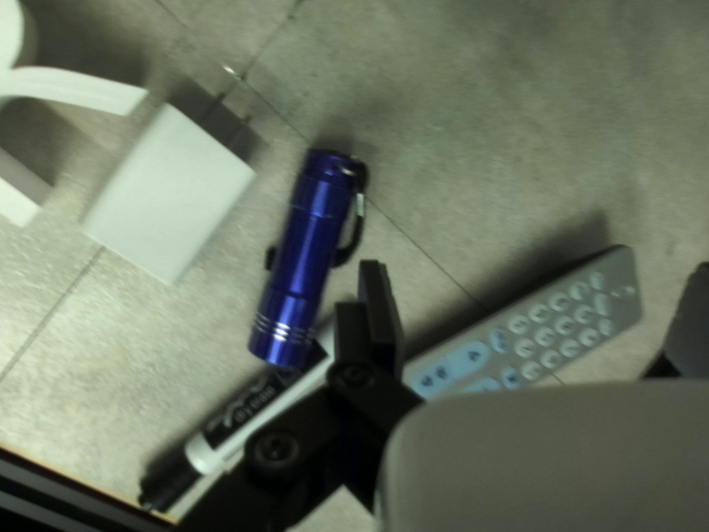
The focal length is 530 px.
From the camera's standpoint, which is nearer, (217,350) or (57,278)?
(57,278)

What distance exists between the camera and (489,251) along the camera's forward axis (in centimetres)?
27.4

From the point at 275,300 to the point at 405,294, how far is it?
0.08 m

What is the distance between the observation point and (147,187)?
173 mm

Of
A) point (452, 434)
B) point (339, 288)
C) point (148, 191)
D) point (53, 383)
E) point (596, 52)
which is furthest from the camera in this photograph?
point (596, 52)

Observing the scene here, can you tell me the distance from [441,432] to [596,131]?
25.1 centimetres

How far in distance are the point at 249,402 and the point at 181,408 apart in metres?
0.03

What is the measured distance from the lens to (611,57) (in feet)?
0.90

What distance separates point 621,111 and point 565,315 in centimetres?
11.1

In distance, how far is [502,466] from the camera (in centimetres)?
7.2

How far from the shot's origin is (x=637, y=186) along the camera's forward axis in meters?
0.30

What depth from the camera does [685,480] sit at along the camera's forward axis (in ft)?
0.23

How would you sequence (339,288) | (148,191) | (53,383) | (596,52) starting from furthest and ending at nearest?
(596,52) > (339,288) > (53,383) > (148,191)

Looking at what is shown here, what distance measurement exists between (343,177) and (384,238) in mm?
52

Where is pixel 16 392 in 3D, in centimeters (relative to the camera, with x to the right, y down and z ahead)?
(-13.2, 4.9, 19.5)

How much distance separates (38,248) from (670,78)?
0.32 m

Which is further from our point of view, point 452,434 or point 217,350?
point 217,350

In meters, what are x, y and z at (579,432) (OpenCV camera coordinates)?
(0.032, 0.024, 0.077)

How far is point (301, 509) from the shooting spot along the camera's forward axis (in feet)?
0.32

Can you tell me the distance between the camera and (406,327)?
265 mm

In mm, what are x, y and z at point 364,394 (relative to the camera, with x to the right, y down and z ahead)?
(2, 25, 102)

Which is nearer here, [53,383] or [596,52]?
[53,383]

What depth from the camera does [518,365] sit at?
270 millimetres
